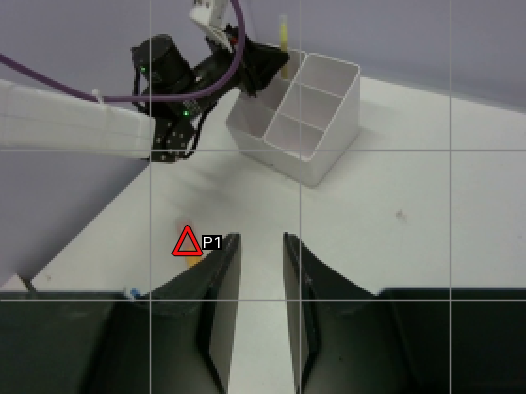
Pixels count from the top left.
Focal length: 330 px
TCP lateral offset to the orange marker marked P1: 0.12m left
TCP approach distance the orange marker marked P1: 0.21m
